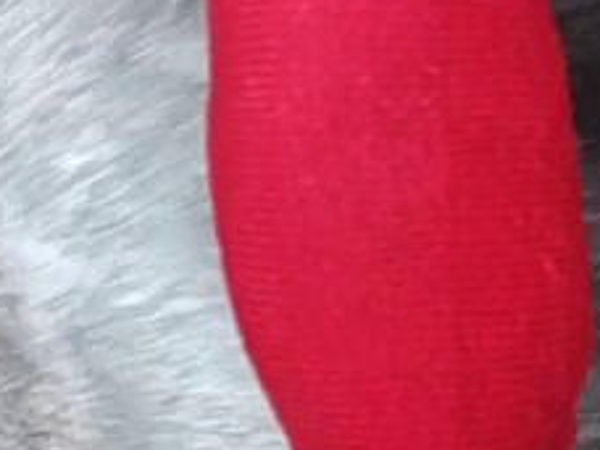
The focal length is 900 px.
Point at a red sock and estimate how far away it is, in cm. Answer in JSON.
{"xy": [393, 153], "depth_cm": 6.5}
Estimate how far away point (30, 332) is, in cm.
15.1
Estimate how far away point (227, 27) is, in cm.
7.0
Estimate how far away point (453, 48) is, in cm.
6.6
